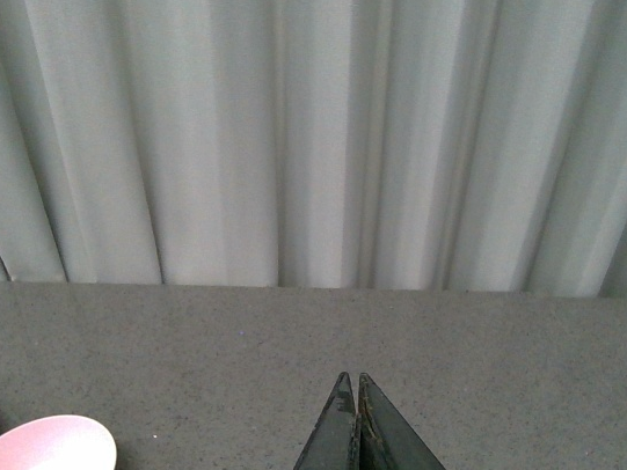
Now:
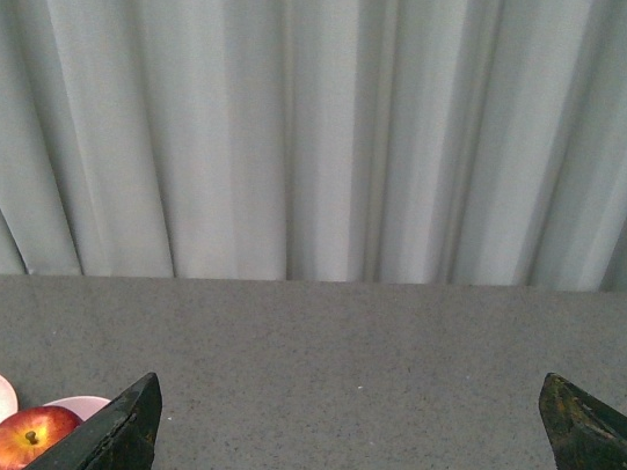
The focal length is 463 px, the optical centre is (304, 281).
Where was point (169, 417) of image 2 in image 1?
[155, 435]
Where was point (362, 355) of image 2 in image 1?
[356, 367]
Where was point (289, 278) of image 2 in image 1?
[281, 284]
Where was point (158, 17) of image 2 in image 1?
[142, 15]
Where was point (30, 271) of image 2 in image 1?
[13, 278]
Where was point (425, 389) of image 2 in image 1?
[422, 403]
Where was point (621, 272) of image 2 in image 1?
[621, 277]
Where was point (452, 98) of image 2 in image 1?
[449, 100]
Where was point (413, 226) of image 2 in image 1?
[408, 231]
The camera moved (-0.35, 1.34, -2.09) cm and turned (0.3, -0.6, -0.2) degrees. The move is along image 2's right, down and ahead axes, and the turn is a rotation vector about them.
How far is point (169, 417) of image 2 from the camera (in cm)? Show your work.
In image 1: (155, 435)
Lens distortion: small
Without the rotation = (155, 435) rotated by (-0.3, 0.6, 0.2) degrees = (160, 437)
Parallax in y = 437 - 417 = 20 px
Pixels from centre = 437 - 281 = 156 px
Depth = (focal length * move down - pixels from centre * move ahead) / parallax = (463 * 1.34 - 156 * (-2.09)) / 20 = (620.42 - (-326.04)) / 20 = 946.46 / 20 = 47.3 cm
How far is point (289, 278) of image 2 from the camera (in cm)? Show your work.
In image 1: (281, 284)
Lens distortion: small
Without the rotation = (281, 284) rotated by (-0.3, 0.6, 0.2) degrees = (286, 286)
Parallax in y = 286 - 278 = 8 px, too small to triangulate
Estimated depth ~ 75.4 cm
